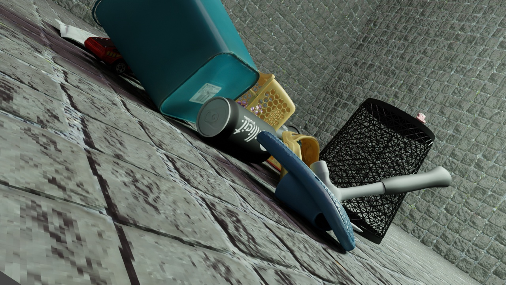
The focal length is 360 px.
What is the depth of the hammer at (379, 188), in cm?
64.9
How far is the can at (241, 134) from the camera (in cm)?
63.2
